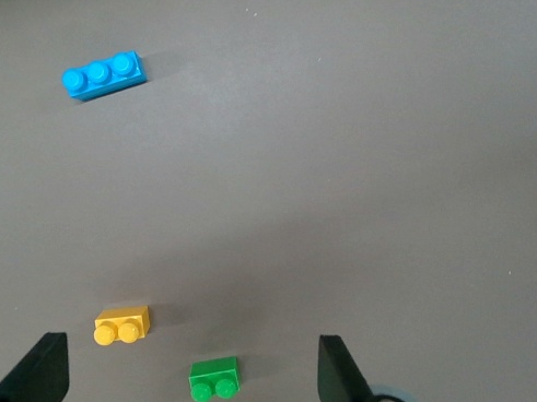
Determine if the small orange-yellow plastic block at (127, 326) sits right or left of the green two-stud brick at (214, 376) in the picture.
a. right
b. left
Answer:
b. left
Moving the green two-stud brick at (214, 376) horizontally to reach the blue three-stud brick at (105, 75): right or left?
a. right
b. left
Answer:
b. left
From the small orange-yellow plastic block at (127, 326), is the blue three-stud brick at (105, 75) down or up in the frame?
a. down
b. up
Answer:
b. up
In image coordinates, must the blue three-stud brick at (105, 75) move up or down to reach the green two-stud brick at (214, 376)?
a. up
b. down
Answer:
b. down
